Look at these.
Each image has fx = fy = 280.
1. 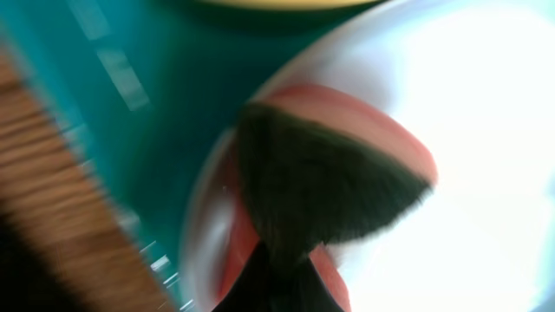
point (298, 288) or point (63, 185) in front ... point (298, 288)
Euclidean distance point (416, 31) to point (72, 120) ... 11.7 cm
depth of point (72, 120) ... 9.5 cm
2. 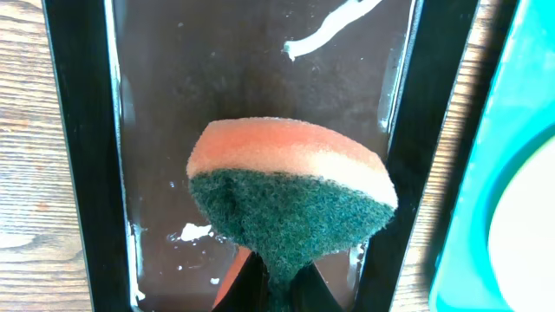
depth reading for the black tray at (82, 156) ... 14.7 cm
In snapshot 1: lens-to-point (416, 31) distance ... 8.9 cm
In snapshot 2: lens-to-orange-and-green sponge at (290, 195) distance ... 6.4 cm
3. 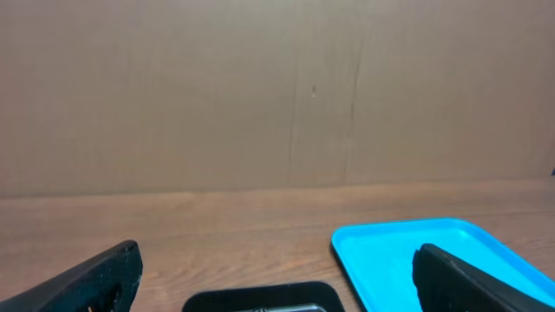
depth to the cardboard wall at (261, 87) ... 60.6 cm
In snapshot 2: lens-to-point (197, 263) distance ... 20.8 cm
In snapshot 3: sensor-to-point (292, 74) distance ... 60.8 cm
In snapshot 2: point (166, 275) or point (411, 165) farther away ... point (166, 275)
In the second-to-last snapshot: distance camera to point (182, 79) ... 16.5 cm
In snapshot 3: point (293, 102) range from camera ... 63.1 cm
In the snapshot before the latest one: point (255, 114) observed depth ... 17.5 cm
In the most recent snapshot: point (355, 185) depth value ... 72.4 cm
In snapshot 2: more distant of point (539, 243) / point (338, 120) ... point (539, 243)
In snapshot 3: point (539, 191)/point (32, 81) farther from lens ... point (539, 191)
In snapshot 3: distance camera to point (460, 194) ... 70.3 cm
